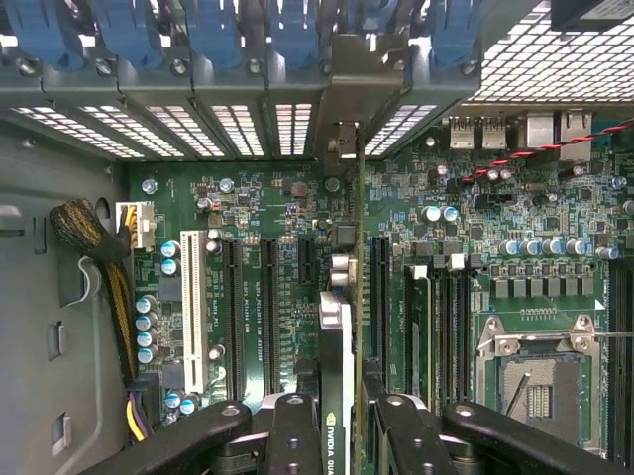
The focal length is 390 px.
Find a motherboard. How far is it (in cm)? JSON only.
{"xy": [493, 306], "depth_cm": 22.7}
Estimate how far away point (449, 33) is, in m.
0.098
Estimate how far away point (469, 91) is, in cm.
11.4
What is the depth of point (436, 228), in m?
0.224
